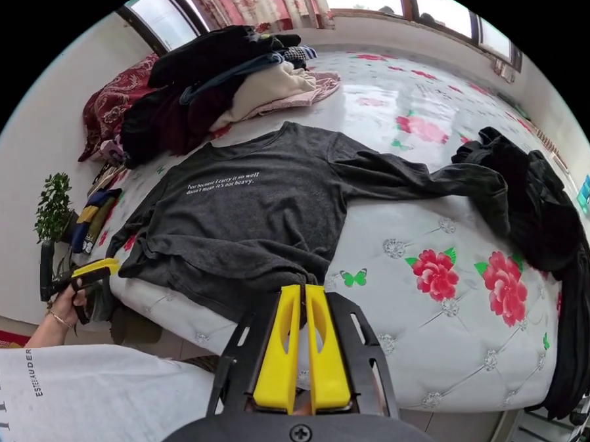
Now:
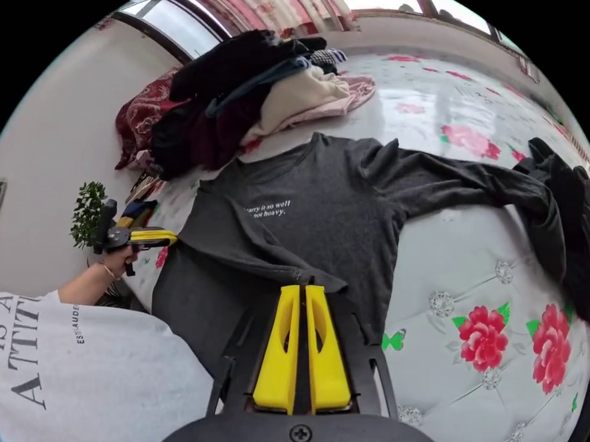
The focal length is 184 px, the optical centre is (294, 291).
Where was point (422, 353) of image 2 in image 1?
[383, 287]
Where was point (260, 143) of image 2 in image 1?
[229, 129]
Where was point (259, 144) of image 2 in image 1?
[228, 130]
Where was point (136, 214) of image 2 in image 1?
[101, 202]
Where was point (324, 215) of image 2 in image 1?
[292, 185]
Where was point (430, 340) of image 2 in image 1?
[388, 276]
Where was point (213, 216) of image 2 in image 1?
[186, 193]
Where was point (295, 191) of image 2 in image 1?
[265, 168]
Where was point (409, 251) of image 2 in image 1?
[363, 210]
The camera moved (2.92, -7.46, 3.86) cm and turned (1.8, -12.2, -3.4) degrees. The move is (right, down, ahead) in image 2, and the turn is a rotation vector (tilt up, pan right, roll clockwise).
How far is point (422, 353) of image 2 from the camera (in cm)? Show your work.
Same point in image 1: (383, 287)
Lens distortion: too large to triangulate
Depth by eye ≈ 21.2 cm
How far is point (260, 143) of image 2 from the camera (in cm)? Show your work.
Same point in image 1: (229, 129)
Lens distortion: too large to triangulate
Depth by eye ≈ 53.1 cm
